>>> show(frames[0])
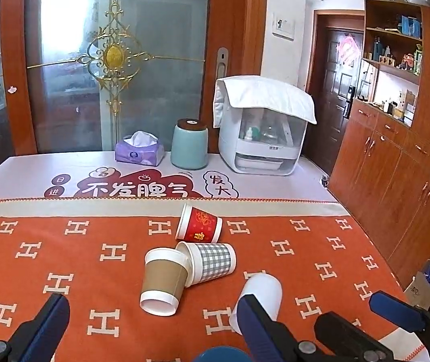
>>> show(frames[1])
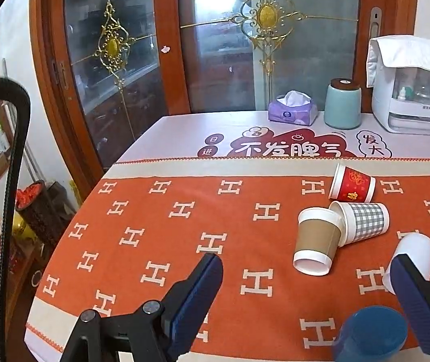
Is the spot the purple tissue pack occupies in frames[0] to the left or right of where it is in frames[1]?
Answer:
left
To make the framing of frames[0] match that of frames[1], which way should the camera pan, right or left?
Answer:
left
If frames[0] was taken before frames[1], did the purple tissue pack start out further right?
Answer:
no
